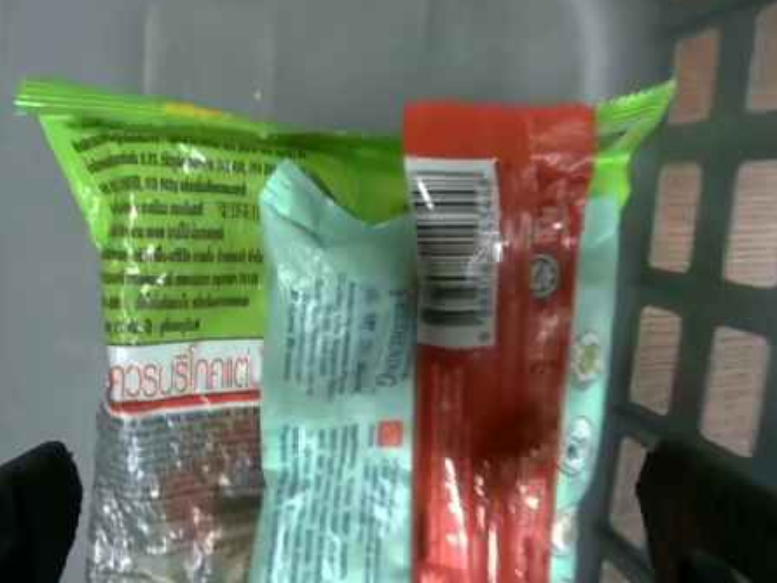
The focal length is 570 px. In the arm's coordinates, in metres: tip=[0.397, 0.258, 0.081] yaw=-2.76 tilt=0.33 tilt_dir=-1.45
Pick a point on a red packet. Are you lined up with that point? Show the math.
Red packet: pixel (498, 161)
Going straight down, the gripper lands at: (351, 435)
Error right in the picture ≈ 0.025 m
Error up in the picture ≈ 0.052 m
Picture right, in the arm's axes = (cos(yaw), sin(yaw)) = (cos(-2.76), sin(-2.76)) = (-0.928, -0.372)
Picture up, in the arm's axes = (-sin(yaw), cos(yaw)) = (0.372, -0.928)
Move = error right · picture right + error up · picture up = 0.025 · (-0.928, -0.372) + 0.052 · (0.372, -0.928) = (-0.004, -0.058) m
Target = tip + move = (0.397, 0.258) + (-0.004, -0.058) = (0.393, 0.200) m
Distance to move = √((-0.004)² + (-0.058)²) = 0.058 m
Lined up (within 0.02 m)? 0.058 ≥ 0.02, so no
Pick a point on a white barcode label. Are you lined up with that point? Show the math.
White barcode label: pixel (453, 184)
Going straight down, the gripper lands at: (351, 435)
Error right in the picture ≈ 0.017 m
Error up in the picture ≈ 0.048 m
Picture right, in the arm's axes = (cos(yaw), sin(yaw)) = (cos(-2.76), sin(-2.76)) = (-0.928, -0.372)
Picture up, in the arm's axes = (-sin(yaw), cos(yaw)) = (0.372, -0.928)
Move = error right · picture right + error up · picture up = 0.017 · (-0.928, -0.372) + 0.048 · (0.372, -0.928) = (0.002, -0.051) m
Target = tip + move = (0.397, 0.258) + (0.002, -0.051) = (0.399, 0.207) m
Distance to move = √(0.002² + (-0.051)²) = 0.051 m
Lined up (within 0.02 m)? 0.051 ≥ 0.02, so no
